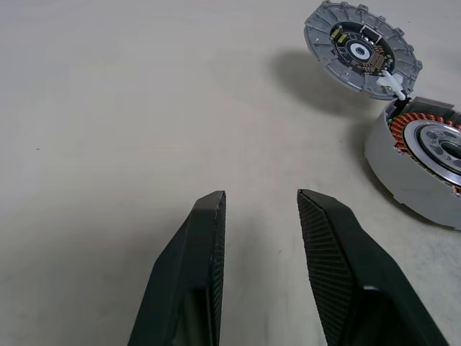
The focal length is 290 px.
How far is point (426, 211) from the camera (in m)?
0.151
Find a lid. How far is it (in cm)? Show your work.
Pixel: (365, 53)
Opposite edges: (311, 15), (413, 84)
Apparent size = sqrt((413 - 311)**2 + (84 - 15)**2) = 123 px
Physical size ~ 8.7 cm
Depth = focal length * physical size / apparent size = 290 * 8.7 / 123 = 20.5 cm
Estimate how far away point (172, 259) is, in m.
0.069
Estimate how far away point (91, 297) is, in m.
0.107
